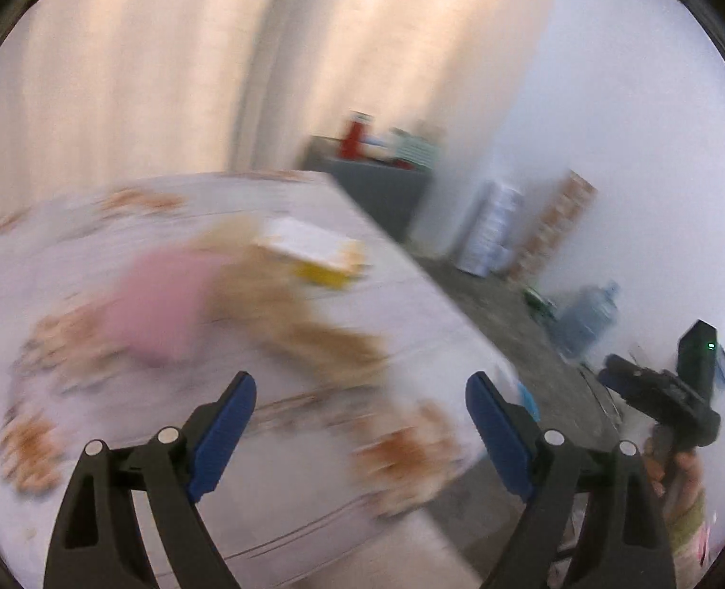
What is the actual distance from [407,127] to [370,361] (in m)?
1.416

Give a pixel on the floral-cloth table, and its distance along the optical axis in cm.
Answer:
[405, 323], 33.8 cm

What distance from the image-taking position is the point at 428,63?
107.1 cm

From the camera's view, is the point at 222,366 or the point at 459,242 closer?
the point at 222,366

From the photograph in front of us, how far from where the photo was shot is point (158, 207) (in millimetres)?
345

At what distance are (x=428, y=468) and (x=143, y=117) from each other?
1137mm

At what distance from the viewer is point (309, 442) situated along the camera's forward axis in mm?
201

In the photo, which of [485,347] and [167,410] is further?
[485,347]

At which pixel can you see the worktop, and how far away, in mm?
(310, 480), 178 mm

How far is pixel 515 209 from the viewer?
1.340 metres

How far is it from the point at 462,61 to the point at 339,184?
944 millimetres

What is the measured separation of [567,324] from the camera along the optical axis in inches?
49.05

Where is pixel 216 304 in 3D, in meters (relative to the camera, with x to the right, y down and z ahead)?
(-0.145, 0.009, 0.264)

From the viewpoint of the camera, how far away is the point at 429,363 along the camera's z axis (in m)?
0.302

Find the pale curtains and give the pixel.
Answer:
(133, 75)

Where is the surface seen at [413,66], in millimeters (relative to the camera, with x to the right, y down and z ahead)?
(248, -1079, 1055)

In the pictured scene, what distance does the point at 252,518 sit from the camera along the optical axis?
143 millimetres

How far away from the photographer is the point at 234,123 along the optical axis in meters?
0.861

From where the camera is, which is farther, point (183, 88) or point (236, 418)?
point (183, 88)

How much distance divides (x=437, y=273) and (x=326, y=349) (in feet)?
3.942
